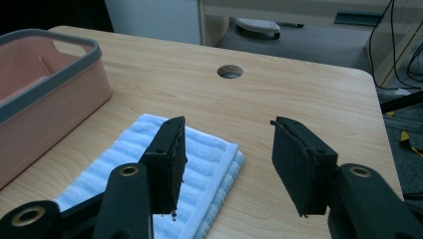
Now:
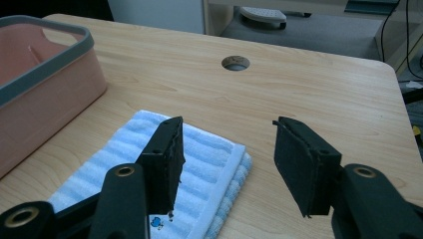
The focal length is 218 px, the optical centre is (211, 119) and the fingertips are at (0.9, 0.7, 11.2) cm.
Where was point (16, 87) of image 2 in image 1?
[34, 93]
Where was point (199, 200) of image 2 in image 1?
[197, 191]
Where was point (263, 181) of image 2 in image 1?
[254, 175]
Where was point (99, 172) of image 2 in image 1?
[108, 168]
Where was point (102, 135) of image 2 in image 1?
[108, 137]
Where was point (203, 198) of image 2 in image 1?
[201, 189]
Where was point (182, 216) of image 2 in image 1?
[182, 205]
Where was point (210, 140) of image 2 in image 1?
[206, 140]
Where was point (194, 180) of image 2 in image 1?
[192, 174]
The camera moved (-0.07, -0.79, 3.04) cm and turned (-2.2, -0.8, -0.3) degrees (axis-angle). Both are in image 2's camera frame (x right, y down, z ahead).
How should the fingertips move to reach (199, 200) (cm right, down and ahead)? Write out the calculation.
Same point in image 1: (197, 191)
Lens distortion: small
Corrected for the turn = (197, 191) rotated by (2.2, 0.8, 0.3) degrees = (200, 182)
Parallax in y = 182 - 200 = -18 px
Pixels from centre = 182 - 119 = 63 px
Depth = (focal length * move down - pixels from centre * move ahead) / parallax = (218 * (-0.79) - 63 * 3.04) / (-18) = (-172.22 - 191.52) / (-18) = -363.74 / (-18) = 20.2 cm
Right of the camera = (x - centre x) * depth / focal length = (199 - 211) * 20.2 / 218 = -1.1 cm
Down from the camera = (y - centre y) * depth / focal length = (200 - 119) * 20.2 / 218 = 7.5 cm
Offset = (right, down, depth) - fingertips = (-1.1, 7.5, 20.2) - (0.9, 0.7, 11.2) = (-2.0, 6.8, 9.0) cm
Is that point where the fingertips would close? no
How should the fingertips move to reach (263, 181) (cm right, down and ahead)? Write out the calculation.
Same point in image 1: (254, 175)
Lens distortion: small
Corrected for the turn = (254, 175) rotated by (2.2, 0.8, 0.3) degrees = (256, 167)
Parallax in y = 167 - 181 = -14 px
Pixels from centre = 167 - 119 = 48 px
Depth = (focal length * move down - pixels from centre * move ahead) / parallax = (218 * (-0.79) - 48 * 3.04) / (-14) = (-172.22 - 145.92) / (-14) = -318.14 / (-14) = 22.7 cm
Right of the camera: about 5.5 cm
Down from the camera: about 6.6 cm
Offset = (right, down, depth) - fingertips = (5.5, 6.6, 22.7) - (0.9, 0.7, 11.2) = (4.6, 5.9, 11.5) cm
Is that point where the fingertips would close? no
